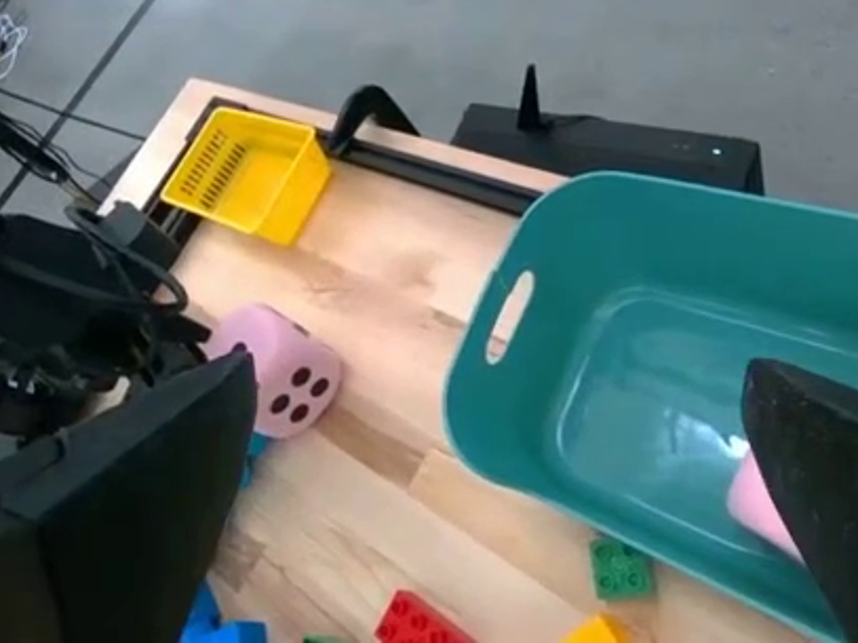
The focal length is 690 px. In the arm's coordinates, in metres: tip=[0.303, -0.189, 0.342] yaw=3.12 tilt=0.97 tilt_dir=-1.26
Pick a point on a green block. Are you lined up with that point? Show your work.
Green block: at (622, 568)
Spot straight below the gripper: (716, 575)
Error right in the picture ≈ -0.056 m
Error up in the picture ≈ 0.012 m
Picture right, in the arm's axes = (cos(yaw), sin(yaw)) = (cos(3.12), sin(3.12)) = (-1.000, 0.022)
Picture up, in the arm's axes = (-sin(yaw), cos(yaw)) = (-0.022, -1.000)
Move = error right * picture right + error up * picture up = -0.056 * (-1.000, 0.022) + 0.012 * (-0.022, -1.000) = (0.056, -0.013) m
New position = tip + move = (0.303, -0.189) + (0.056, -0.013) = (0.359, -0.202) m
Length of the move = sqrt(0.056^2 + (-0.013)^2) = 0.057 m
Lined up (within 0.02 m)? 0.057 >= 0.02, so no
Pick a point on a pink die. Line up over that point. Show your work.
Pink die: at (296, 359)
Spot straight below the gripper: (716, 575)
Error right in the picture ≈ -0.266 m
Error up in the picture ≈ 0.160 m
Picture right, in the arm's axes = (cos(yaw), sin(yaw)) = (cos(3.12), sin(3.12)) = (-1.000, 0.022)
Picture up, in the arm's axes = (-sin(yaw), cos(yaw)) = (-0.022, -1.000)
Move = error right * picture right + error up * picture up = -0.266 * (-1.000, 0.022) + 0.160 * (-0.022, -1.000) = (0.262, -0.166) m
New position = tip + move = (0.303, -0.189) + (0.262, -0.166) = (0.565, -0.355) m
Length of the move = sqrt(0.262^2 + (-0.166)^2) = 0.310 m
Already lined up (within 0.02 m)? 0.310 >= 0.02, so no
